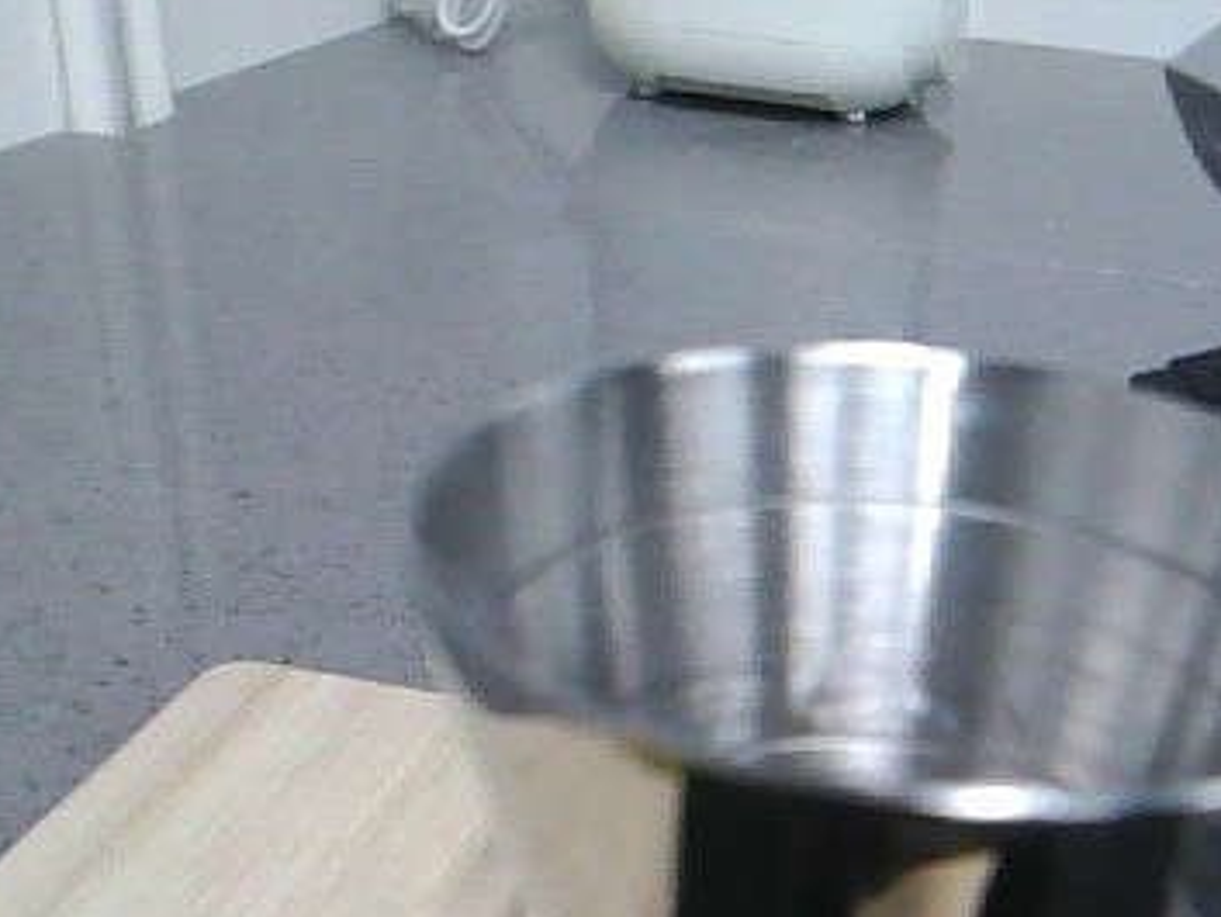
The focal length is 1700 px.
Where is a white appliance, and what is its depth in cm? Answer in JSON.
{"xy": [783, 5], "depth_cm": 90.4}
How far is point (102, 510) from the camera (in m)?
0.457
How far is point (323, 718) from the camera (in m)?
0.344
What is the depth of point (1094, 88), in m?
1.120
